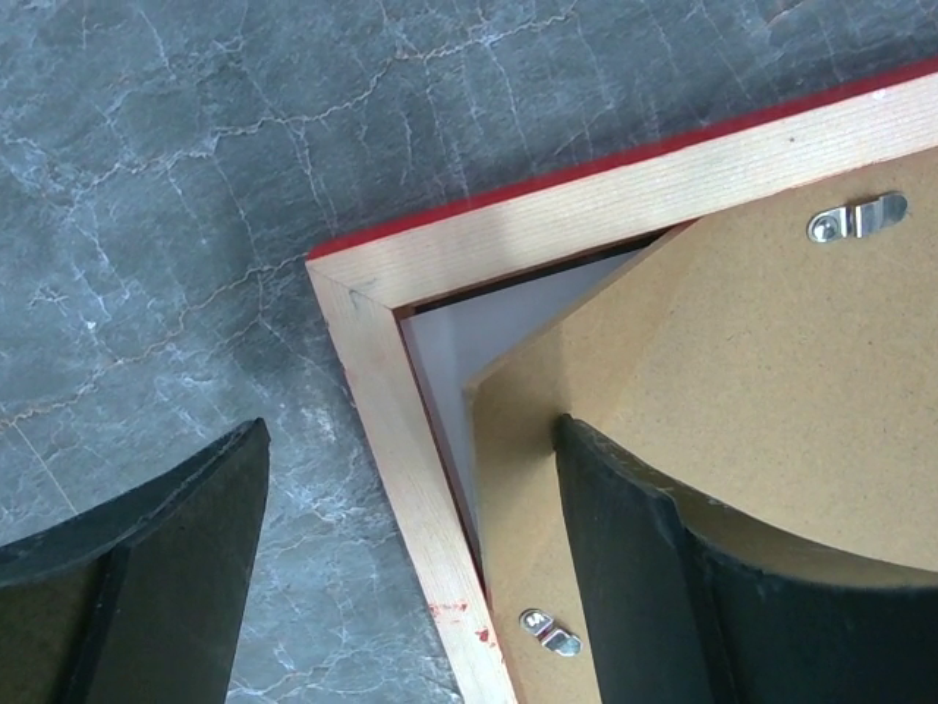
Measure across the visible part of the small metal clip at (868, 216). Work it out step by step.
Physical size ≈ 2.4 cm
Endpoints: (807, 234), (907, 206)
Size in the image = √((907 − 807)² + (234 − 206)²) = 104 px
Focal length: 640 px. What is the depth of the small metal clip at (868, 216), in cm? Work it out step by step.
Depth = focal length × physical size ÷ size in the image = 640 × 2.4 ÷ 104 = 14.8 cm
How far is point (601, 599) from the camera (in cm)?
11.4
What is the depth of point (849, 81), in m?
0.149
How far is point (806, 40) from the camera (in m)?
0.145
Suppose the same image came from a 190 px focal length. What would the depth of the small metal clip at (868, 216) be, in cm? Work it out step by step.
Depth = focal length × physical size ÷ size in the image = 190 × 2.4 ÷ 104 = 4.4 cm
